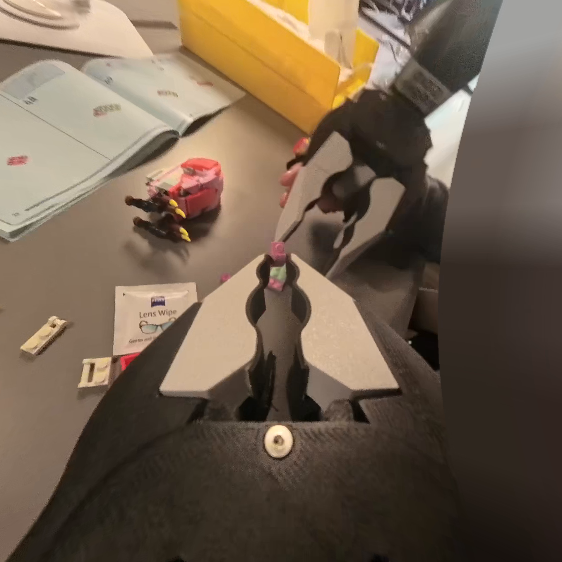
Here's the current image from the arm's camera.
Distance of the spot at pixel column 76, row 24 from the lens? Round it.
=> 31 cm
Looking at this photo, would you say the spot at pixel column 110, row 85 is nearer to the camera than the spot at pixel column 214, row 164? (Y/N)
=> N
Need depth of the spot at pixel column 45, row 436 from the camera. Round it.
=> 12 cm
